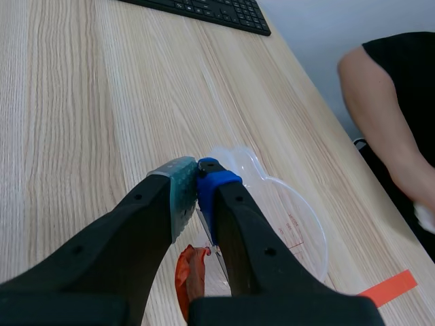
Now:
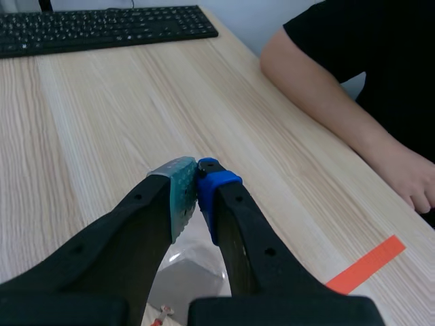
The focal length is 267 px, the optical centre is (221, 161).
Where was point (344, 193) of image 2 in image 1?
[369, 218]
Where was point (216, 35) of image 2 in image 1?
[268, 35]
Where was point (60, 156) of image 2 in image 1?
[107, 102]
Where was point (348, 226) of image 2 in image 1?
[369, 250]
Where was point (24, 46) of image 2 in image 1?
out of view
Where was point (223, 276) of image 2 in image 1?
hidden
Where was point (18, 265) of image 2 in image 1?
[50, 201]
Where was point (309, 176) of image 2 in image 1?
[340, 193]
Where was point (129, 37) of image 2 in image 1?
[189, 8]
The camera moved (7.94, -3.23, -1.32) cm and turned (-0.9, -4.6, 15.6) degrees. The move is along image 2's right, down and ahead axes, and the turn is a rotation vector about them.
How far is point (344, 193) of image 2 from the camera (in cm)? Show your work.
Match in image 1: (369, 218)
Lens distortion: small
With the camera's turn undone = (369, 218) rotated by (0.9, 4.6, -15.6) degrees = (408, 170)
Disparity in x = 408 - 344 = 64 px
Pixels from centre = 408 - 221 = 187 px
Depth = (focal length · move right - pixels from centre · move ahead) / disparity = (267 · 7.94 - 187 · (-1.32)) / 64 = (2119.98 - (-246.84)) / 64 = 2366.82 / 64 = 37.0 cm
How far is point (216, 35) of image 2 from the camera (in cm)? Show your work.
Match in image 1: (268, 35)
Lens distortion: small
With the camera's turn undone = (268, 35) rotated by (0.9, 4.6, -15.6) degrees = (253, 17)
Disparity in x = 253 - 216 = 37 px
Pixels from centre = 253 - 221 = 32 px
Depth = (focal length · move right - pixels from centre · move ahead) / disparity = (267 · 7.94 - 32 · (-1.32)) / 37 = (2119.98 - (-42.24)) / 37 = 2162.22 / 37 = 58.4 cm
